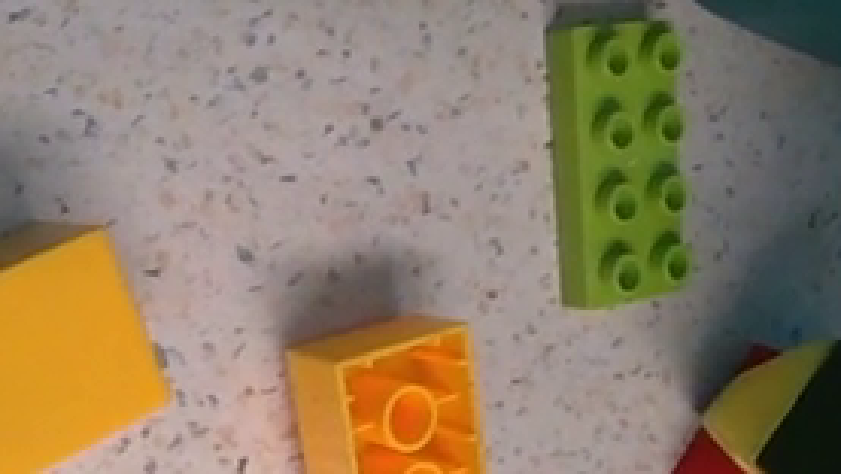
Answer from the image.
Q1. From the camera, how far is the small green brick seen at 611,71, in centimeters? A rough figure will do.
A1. Estimated at 26 cm.

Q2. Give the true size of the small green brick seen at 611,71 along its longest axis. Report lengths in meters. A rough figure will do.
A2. Somewhere around 0.06 m.

